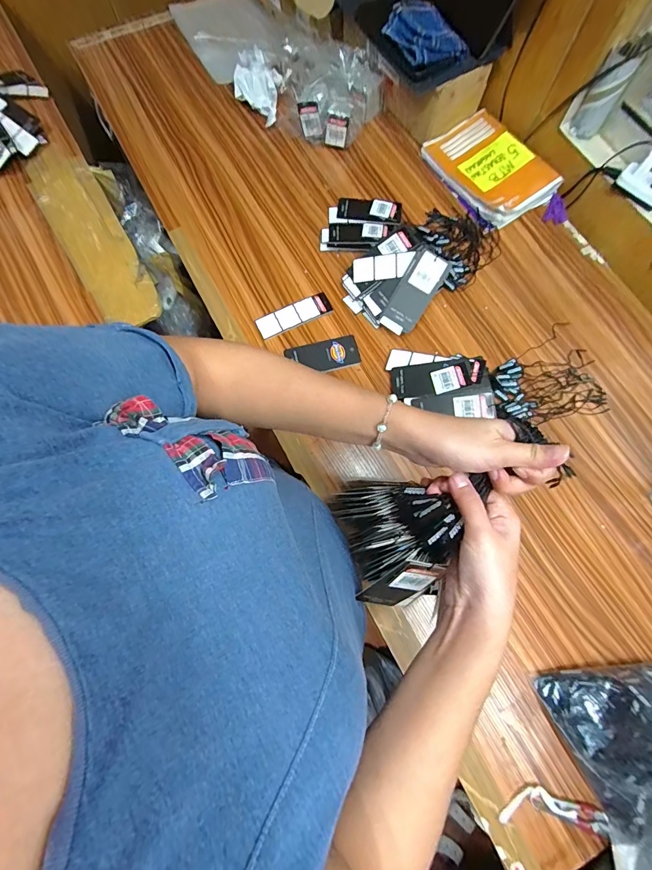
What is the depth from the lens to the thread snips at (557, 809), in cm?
43.3
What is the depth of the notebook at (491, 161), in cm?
66.2
